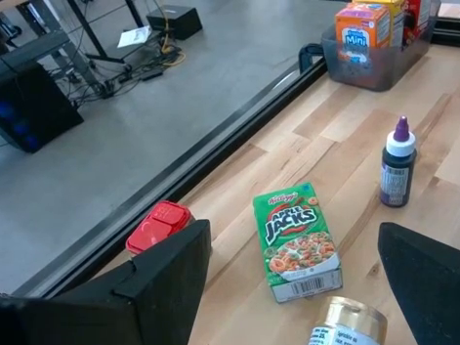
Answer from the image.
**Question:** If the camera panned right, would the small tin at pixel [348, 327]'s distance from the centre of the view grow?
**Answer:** no

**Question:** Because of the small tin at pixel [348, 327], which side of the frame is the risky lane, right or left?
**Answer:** right

